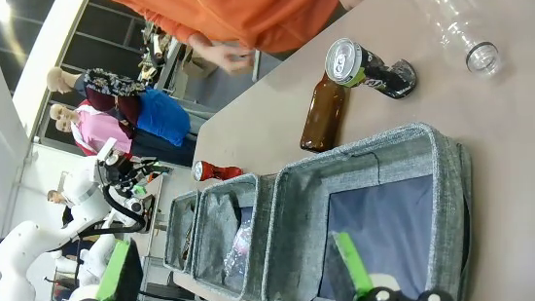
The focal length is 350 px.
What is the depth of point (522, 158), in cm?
26.3
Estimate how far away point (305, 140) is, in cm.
57.4
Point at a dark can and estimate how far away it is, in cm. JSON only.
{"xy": [352, 66], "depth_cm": 38.9}
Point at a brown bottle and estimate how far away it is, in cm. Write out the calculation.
Pixel: (326, 109)
Opposite edges: (308, 109), (341, 118)
Size in the image = sqrt((341 - 308)^2 + (118 - 109)^2) = 34 px
Real size ≈ 5.8 cm
Distance = focal length * real size / size in the image = 350 * 5.8 / 34 = 59.7 cm
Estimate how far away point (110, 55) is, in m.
5.67
